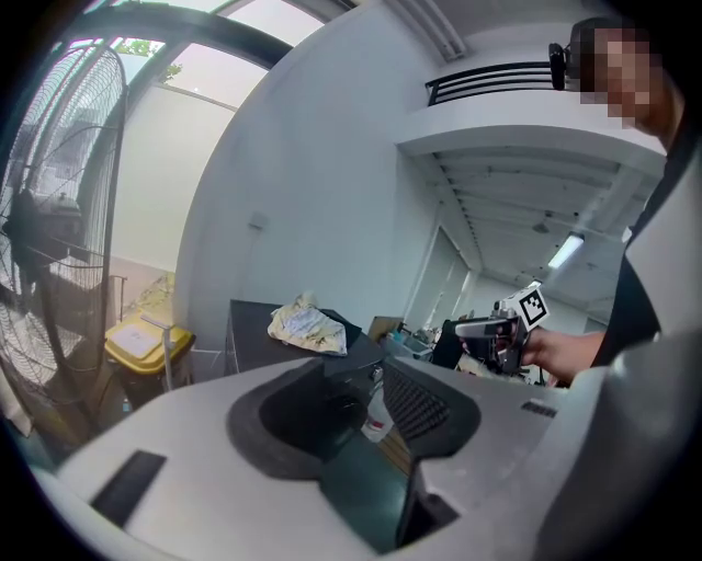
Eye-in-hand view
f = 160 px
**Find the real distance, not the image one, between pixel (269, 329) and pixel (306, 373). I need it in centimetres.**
About 54.6 cm.

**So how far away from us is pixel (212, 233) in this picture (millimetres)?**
Roughly 704 mm from the viewpoint.

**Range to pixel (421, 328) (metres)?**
It's 3.444 m away.

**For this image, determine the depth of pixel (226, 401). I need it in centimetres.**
Approximately 4.3 cm.

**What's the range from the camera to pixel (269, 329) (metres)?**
About 0.538 m.

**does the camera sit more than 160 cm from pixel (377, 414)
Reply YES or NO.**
NO

